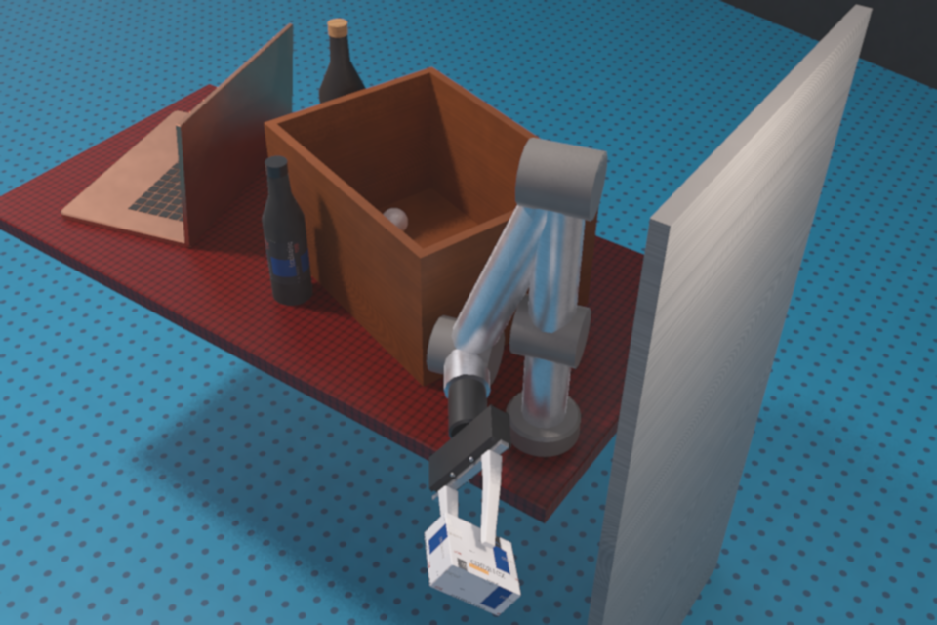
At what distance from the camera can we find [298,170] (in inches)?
57.84

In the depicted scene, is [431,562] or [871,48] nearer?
[431,562]

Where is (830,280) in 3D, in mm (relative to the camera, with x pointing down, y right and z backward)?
(-81, 925, -2640)

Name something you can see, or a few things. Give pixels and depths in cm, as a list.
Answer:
- box [470, 564]: 104.1 cm

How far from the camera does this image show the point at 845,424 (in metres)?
2.257

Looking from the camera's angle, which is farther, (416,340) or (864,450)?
(864,450)

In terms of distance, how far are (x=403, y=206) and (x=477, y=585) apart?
2.715 feet

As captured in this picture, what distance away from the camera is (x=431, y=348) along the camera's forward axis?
129.0 centimetres

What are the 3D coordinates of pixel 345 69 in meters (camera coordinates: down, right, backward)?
(-0.378, -0.192, -1.608)

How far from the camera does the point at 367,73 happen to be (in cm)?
345.7

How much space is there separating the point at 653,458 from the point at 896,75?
9.174ft

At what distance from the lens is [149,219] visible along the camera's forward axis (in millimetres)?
1674

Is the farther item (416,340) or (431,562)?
(416,340)

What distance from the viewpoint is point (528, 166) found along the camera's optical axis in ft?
3.465

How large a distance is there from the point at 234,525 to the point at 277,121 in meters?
0.889

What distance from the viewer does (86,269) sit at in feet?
5.283

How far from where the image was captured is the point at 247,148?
172.1 cm

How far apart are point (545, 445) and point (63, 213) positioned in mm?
912
